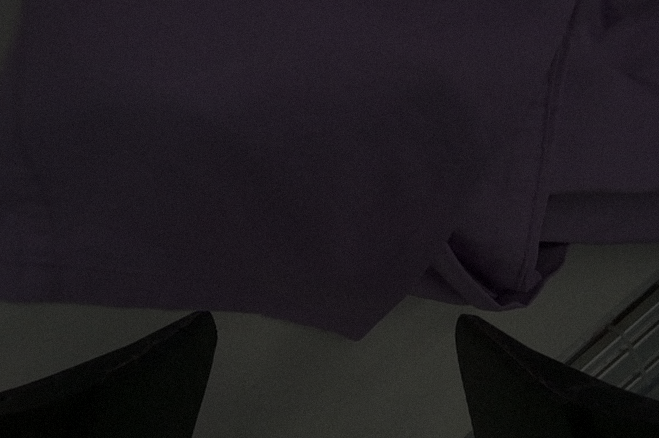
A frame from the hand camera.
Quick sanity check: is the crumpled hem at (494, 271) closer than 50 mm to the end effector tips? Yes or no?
no
